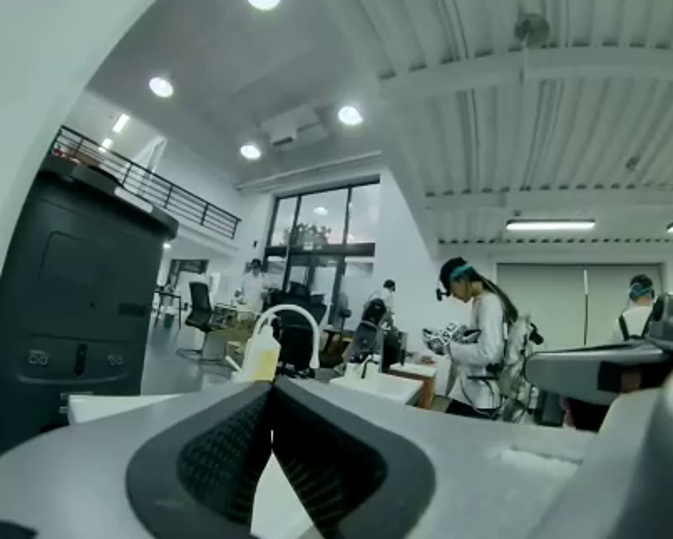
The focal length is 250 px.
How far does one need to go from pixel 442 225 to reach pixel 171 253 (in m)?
5.823

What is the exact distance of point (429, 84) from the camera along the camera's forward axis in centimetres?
154.9

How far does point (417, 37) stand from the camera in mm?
1318

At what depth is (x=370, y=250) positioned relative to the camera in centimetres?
554.3

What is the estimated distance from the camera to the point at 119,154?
147.31 inches

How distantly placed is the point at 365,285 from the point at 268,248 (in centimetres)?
287.6

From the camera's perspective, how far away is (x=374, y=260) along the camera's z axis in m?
5.329

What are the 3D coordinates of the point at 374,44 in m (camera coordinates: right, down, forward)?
(0.339, -1.501, 1.391)

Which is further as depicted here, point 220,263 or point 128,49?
point 220,263

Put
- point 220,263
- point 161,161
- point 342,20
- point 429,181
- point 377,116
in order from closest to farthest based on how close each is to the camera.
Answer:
point 342,20 < point 377,116 < point 429,181 < point 161,161 < point 220,263

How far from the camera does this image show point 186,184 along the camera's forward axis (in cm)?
532.7

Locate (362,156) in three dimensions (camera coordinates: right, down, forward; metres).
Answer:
(0.671, -2.584, 5.624)

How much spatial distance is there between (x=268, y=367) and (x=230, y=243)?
21.525 ft

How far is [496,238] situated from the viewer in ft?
14.604

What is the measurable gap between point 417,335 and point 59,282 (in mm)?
4853

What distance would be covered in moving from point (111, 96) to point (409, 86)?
18.493 feet

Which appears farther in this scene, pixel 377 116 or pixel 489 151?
pixel 489 151

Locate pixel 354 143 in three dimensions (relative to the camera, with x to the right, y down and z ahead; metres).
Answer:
(0.480, -2.802, 5.363)

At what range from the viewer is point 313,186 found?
6427mm

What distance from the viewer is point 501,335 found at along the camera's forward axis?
128.6 centimetres

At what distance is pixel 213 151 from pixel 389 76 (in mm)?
5562

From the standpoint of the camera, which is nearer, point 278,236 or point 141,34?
point 141,34

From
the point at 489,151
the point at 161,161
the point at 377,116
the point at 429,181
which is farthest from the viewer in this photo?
the point at 161,161
